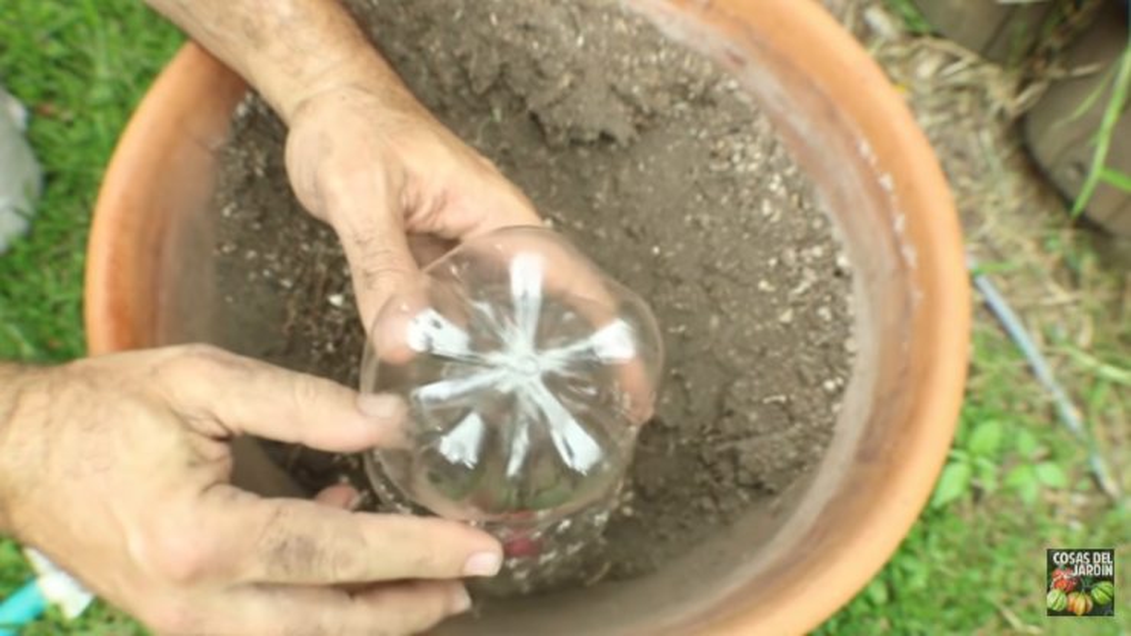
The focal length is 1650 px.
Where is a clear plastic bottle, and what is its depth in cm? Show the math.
Position in the image: (512, 384)
Edge pixels: (454, 519), (570, 246)
Size in the image = sqrt((570 - 454)^2 + (519 - 246)^2) = 297 px
True size ≈ 10.3 cm
Distance = focal length * true size / size in the image = 1650 * 10.3 / 297 = 57.2 cm
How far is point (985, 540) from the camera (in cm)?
78.9
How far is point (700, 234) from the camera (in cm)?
65.6
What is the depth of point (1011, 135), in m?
0.846
